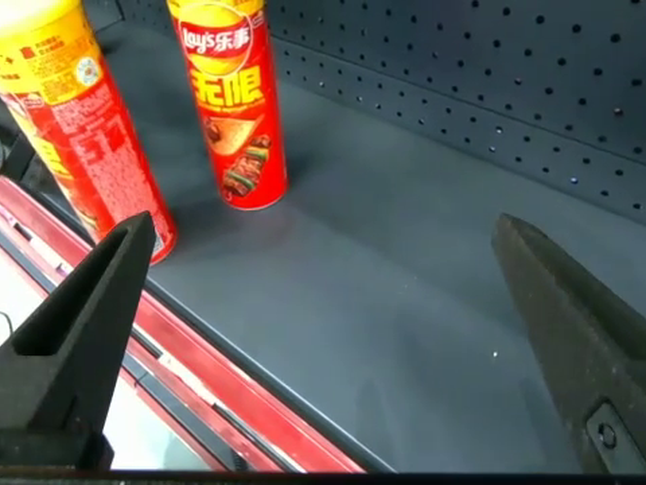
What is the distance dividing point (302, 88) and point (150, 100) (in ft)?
0.586

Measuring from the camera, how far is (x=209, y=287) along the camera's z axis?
1.121 feet

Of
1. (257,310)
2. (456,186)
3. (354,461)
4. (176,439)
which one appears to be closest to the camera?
(354,461)

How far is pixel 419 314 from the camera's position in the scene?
12.90 inches

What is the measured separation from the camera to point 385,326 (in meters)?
0.321

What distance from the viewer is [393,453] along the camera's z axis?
0.881 feet

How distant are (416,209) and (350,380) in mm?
165

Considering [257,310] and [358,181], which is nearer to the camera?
[257,310]

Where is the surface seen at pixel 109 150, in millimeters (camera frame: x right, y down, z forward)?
(-131, -56, 259)

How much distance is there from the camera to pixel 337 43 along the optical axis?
0.445m

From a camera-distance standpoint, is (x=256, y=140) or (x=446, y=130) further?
(x=446, y=130)

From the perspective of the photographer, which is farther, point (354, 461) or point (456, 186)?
point (456, 186)

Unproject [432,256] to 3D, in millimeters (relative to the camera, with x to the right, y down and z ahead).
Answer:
(86, 12, 360)

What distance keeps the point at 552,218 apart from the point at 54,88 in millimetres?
374

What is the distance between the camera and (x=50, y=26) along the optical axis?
19.6cm

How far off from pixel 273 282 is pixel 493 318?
0.533ft

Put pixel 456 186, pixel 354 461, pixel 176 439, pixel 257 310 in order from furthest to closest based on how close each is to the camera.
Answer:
pixel 176 439
pixel 456 186
pixel 257 310
pixel 354 461

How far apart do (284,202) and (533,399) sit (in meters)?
0.240

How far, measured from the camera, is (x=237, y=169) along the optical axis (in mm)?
349

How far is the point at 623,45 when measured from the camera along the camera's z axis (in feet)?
1.026

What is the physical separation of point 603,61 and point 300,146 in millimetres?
251

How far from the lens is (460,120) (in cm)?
41.9

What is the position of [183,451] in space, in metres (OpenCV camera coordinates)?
(-0.352, 0.527, 1.078)
